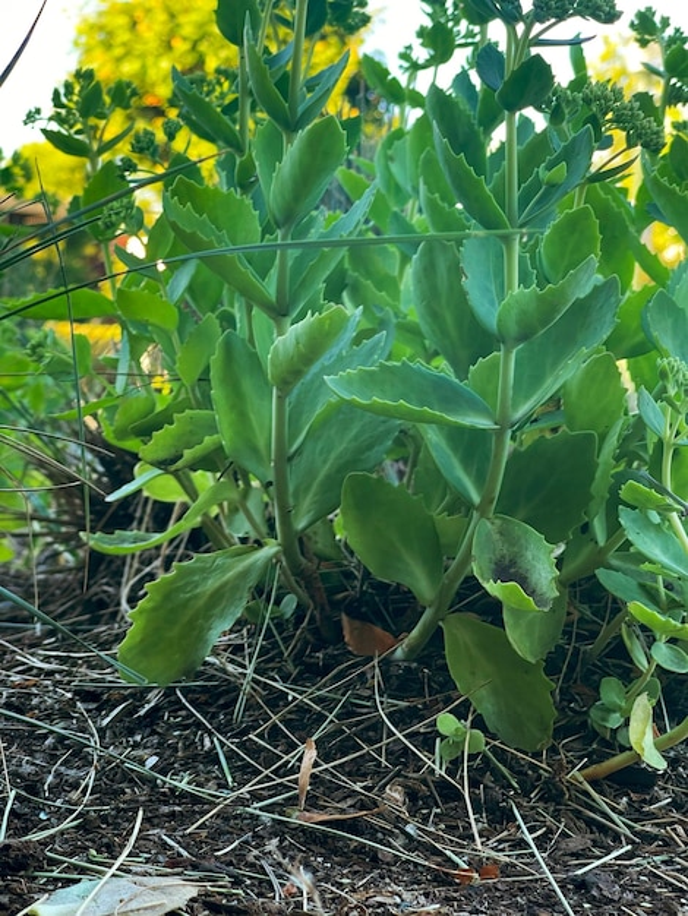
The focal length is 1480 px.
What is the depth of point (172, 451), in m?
0.73
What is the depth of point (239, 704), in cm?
72.5
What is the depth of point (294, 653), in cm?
77.8
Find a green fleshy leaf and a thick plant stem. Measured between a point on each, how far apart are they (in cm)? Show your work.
Green fleshy leaf: at (413, 395), depth ≈ 65.7 cm
Thick plant stem: at (504, 411), depth ≈ 65.8 cm
Gap across the image ≈ 4.1 cm
Depth gap = 65.8 - 65.7 = 0.1 cm
Straight-line distance = √(gap across the image² + depth gap²) = √(4.1² + 0.1²) = 4.1 cm
